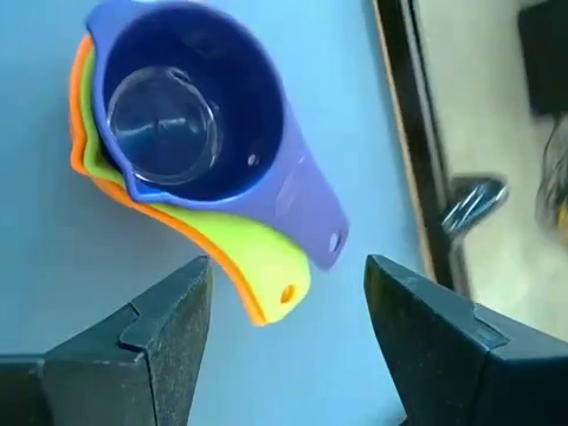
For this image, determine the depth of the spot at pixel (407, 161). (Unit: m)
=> 0.314 meters.
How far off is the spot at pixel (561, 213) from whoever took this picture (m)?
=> 2.607 meters.
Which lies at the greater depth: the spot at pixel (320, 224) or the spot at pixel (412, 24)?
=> The spot at pixel (412, 24).
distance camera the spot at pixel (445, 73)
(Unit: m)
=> 1.866 meters.
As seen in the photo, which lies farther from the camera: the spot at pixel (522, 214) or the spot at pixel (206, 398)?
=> The spot at pixel (522, 214).
